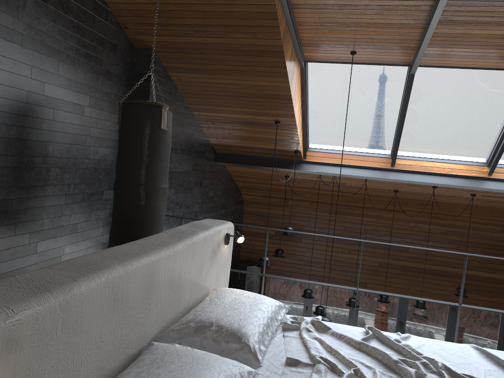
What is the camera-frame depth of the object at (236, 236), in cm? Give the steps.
Edges: (224, 240), (244, 237)
Real span parallel to the image plane ≈ 14.0 cm
Span in the image = √((244 - 224)² + (240 - 237)²) = 20 px
Focal length ≈ 440 px
Distance from the camera = focal length × real span / span in the image = 440 × 14.0 / 20 = 308.0 cm
